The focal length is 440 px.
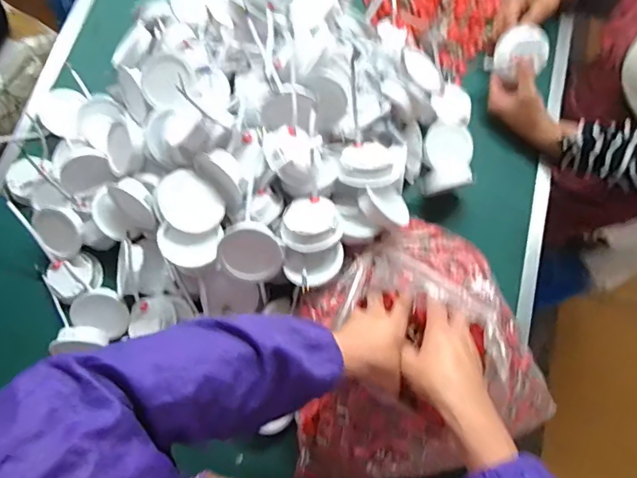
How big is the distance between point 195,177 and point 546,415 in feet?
1.678

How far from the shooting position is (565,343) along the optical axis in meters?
1.563

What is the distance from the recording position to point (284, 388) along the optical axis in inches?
13.25

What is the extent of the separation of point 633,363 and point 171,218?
152.0 cm

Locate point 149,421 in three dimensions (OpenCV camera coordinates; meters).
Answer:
(-0.106, 0.114, 0.262)

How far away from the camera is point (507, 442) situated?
0.360 metres

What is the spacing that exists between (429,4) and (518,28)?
5.52 inches

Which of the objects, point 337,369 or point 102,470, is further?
point 337,369

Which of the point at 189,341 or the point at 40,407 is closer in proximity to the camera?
the point at 40,407

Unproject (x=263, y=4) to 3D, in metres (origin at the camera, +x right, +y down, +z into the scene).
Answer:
(-0.069, -0.288, 0.538)

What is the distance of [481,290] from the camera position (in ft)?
1.621

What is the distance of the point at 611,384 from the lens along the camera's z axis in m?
1.437

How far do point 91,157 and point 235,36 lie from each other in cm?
24.3

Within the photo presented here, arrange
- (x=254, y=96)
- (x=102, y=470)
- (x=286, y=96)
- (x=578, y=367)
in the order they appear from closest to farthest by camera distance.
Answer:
(x=102, y=470)
(x=286, y=96)
(x=254, y=96)
(x=578, y=367)

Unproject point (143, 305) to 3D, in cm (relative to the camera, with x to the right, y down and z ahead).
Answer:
(-22.7, 8.6, 54.5)

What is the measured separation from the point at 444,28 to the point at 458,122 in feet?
0.537

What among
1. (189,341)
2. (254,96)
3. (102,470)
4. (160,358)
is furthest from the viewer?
(254,96)

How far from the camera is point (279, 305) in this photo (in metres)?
0.555

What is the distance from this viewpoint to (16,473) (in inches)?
7.70

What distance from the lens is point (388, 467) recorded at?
0.473m

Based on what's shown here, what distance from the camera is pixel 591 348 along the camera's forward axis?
1505mm

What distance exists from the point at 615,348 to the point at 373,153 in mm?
1350

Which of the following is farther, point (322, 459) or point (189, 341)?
point (322, 459)
